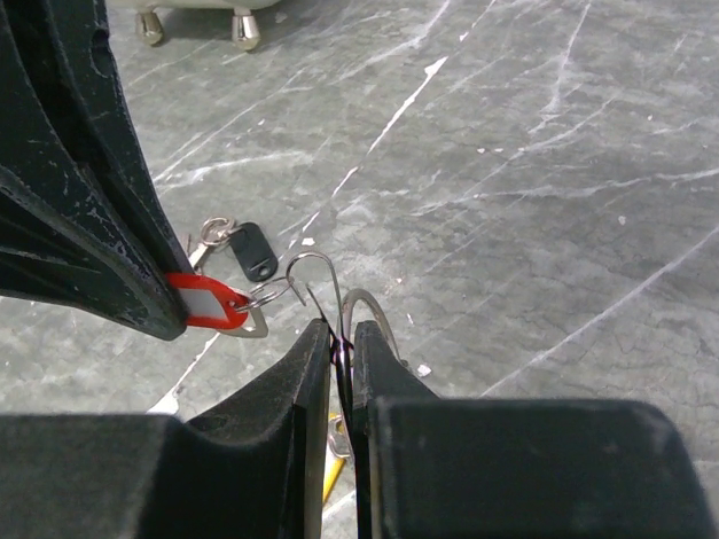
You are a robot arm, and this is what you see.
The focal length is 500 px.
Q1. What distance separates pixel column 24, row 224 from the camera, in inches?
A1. 4.5

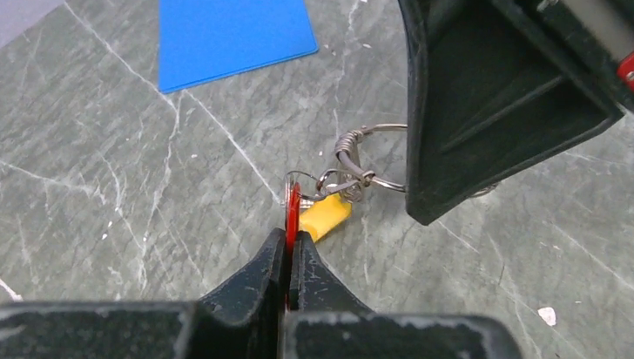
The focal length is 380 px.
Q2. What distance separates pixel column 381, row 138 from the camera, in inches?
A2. 11.6

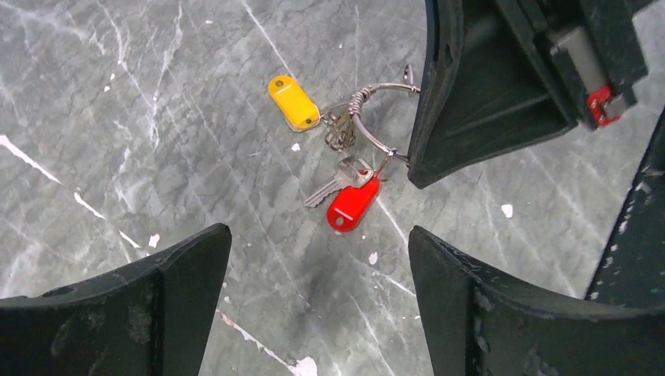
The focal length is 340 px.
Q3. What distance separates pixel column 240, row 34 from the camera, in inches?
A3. 10.6

